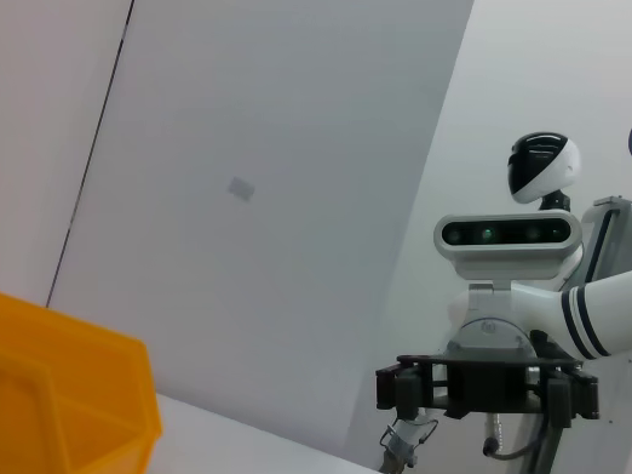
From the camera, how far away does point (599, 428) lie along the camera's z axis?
197.4 centimetres

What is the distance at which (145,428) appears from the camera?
55.3 cm

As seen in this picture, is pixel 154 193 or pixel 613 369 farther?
pixel 613 369

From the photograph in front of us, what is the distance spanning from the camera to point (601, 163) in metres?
2.646

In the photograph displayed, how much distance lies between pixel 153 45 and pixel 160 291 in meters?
0.305

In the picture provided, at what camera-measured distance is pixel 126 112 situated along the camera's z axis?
2.995 ft

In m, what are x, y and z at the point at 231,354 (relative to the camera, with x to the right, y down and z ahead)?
(-0.101, 0.142, 0.885)

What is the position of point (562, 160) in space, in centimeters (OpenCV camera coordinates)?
(70.1, -21.8, 215.1)

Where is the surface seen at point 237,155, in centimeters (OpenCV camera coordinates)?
(-9.5, -9.9, 89.2)

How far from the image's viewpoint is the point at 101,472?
47.5cm

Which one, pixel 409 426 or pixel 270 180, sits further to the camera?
pixel 409 426

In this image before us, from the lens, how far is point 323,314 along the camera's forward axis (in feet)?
2.863

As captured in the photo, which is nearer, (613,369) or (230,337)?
(230,337)

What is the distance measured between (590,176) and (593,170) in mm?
24

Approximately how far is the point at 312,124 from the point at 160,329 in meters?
0.311

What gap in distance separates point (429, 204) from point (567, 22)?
0.791m

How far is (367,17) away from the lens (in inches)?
34.26

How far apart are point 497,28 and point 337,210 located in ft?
6.694

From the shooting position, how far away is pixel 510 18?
105.41 inches

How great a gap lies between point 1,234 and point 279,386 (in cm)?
35.6

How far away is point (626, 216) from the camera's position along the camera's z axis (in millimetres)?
2003
